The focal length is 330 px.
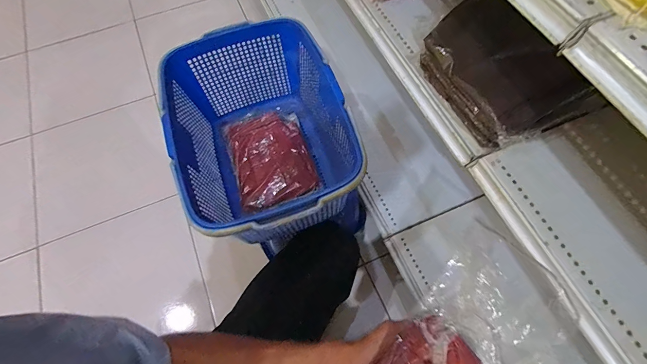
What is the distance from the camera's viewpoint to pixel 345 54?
93.5 cm

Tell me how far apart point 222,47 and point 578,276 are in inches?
27.23

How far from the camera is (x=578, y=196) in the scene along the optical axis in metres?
0.466

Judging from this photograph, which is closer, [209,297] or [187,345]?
[187,345]

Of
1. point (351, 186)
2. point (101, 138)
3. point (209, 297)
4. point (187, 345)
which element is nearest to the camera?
point (187, 345)

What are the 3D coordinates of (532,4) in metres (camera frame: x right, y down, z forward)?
(0.198, -0.169, 0.317)

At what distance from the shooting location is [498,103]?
1.567 feet

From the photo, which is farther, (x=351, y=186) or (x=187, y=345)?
(x=351, y=186)

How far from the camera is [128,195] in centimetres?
114.5

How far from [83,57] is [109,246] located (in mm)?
823

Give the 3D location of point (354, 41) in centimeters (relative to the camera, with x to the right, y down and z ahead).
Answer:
(8.7, -39.9, 94.7)

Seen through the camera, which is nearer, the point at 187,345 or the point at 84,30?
the point at 187,345

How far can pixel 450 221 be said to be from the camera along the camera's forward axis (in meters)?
0.730

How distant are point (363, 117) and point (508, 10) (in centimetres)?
42.4

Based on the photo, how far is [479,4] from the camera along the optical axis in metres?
0.515

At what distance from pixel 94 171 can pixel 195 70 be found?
0.705 metres

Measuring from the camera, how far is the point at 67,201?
43.47 inches

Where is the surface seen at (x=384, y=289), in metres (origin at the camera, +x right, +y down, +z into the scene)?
(0.152, 0.269, 0.832)

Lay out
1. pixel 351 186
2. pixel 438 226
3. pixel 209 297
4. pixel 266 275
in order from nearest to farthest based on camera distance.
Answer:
pixel 351 186
pixel 266 275
pixel 438 226
pixel 209 297

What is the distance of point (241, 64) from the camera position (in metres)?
0.709

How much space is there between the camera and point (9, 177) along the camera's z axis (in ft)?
3.622

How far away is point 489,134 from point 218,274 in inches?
29.60

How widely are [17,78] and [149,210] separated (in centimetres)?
85.7
